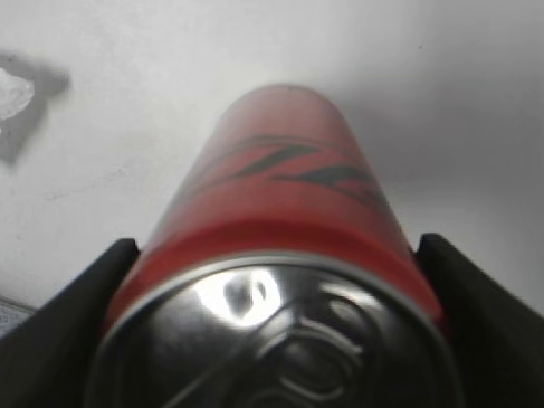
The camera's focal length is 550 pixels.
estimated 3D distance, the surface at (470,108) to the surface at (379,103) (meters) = 0.035
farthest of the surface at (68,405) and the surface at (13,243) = surface at (13,243)
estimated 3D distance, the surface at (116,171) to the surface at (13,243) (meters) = 0.055
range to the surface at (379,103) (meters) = 0.206
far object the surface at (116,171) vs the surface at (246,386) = surface at (116,171)
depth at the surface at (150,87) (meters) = 0.207
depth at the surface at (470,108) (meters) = 0.205
